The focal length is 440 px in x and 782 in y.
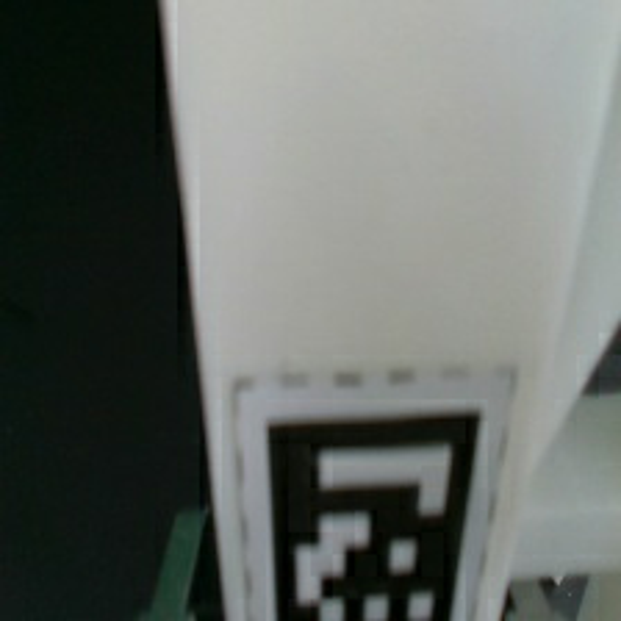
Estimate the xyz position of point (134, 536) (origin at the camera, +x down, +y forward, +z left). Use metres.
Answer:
(0.055, 0.185, 0.076)

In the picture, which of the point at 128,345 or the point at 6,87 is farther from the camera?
the point at 6,87

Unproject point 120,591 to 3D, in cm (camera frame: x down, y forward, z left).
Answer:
(6.4, 17.6, 7.8)

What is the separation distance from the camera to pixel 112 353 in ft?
0.73

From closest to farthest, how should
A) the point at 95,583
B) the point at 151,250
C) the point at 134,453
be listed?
the point at 95,583 → the point at 134,453 → the point at 151,250

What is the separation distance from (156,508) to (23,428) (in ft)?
0.21

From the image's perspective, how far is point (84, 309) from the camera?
0.23 metres

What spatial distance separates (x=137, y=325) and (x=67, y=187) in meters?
0.08

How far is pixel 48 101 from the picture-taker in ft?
0.99

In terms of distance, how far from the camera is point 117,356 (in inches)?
8.79

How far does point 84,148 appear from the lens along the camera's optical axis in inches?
11.41

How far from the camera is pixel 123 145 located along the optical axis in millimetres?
299

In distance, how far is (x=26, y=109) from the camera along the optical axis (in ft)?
0.96

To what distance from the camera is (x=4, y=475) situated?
18.5cm

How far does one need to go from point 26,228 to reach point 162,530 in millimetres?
140

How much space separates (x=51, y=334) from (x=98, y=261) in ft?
0.12

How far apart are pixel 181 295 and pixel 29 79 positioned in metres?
0.16

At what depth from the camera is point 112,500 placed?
0.19 m

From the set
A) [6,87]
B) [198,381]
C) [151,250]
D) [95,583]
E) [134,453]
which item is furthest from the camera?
[6,87]

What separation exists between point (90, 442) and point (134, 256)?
0.258ft

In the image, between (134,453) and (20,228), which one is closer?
(134,453)

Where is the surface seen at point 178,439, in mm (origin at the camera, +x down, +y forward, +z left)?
(36, 210, 65)

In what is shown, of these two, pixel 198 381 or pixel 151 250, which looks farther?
pixel 151 250
